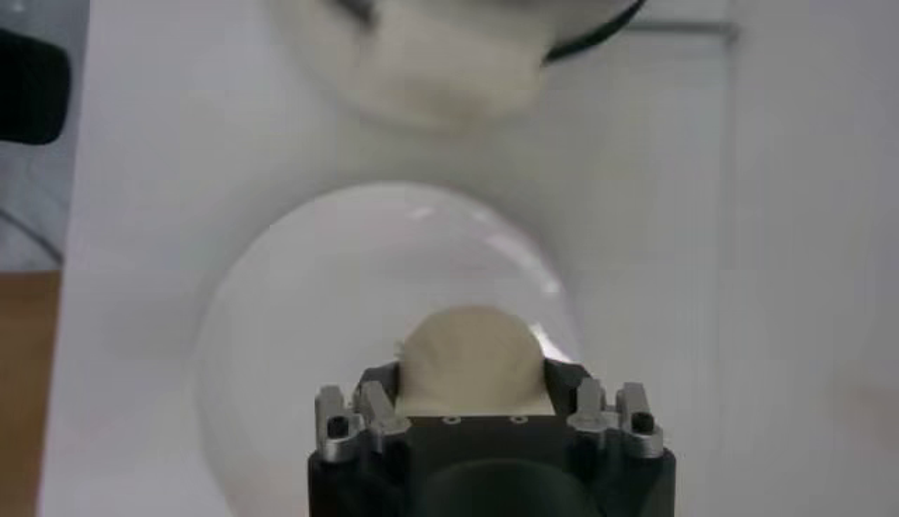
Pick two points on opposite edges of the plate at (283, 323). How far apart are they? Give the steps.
Actual span ≈ 29.0 cm
Opposite edges: (199, 421), (520, 233)
Span in pixels = √((520 − 199)² + (421 − 233)²) = 372 px
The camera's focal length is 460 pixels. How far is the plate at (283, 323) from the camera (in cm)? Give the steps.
Distance from the camera = focal length × actual span / span in pixels = 460 × 29.0 / 372 = 35.9 cm
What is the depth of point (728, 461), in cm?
48.3
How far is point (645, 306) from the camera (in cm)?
46.0
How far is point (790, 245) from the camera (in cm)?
50.7
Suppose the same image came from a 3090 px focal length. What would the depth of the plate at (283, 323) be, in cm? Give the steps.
Distance from the camera = focal length × actual span / span in pixels = 3090 × 29.0 / 372 = 240.9 cm
